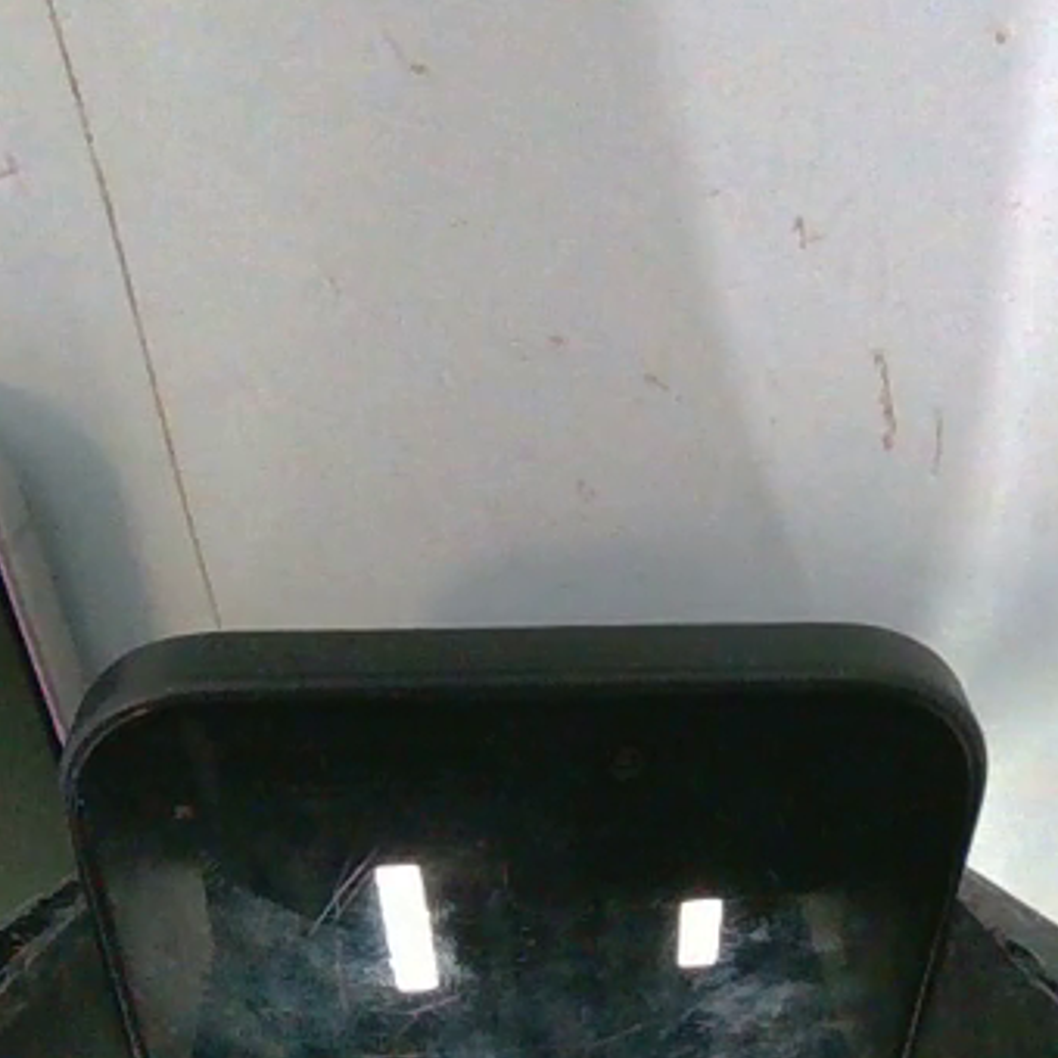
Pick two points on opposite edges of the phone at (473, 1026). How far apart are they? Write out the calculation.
True span ≈ 6.7 cm
Endpoints: (129, 1026), (913, 1026)
Span in pixels = 913 − 129 = 784 px
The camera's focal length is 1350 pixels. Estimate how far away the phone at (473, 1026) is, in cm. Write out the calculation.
Depth = focal length × true span / span in pixels = 1350 × 6.7 / 784 = 11.5 cm
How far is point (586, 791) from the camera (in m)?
0.10
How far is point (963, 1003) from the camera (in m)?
0.11
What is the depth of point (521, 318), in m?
0.12
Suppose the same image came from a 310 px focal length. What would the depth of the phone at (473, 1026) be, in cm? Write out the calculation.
Depth = focal length × true span / span in pixels = 310 × 6.7 / 784 = 2.6 cm
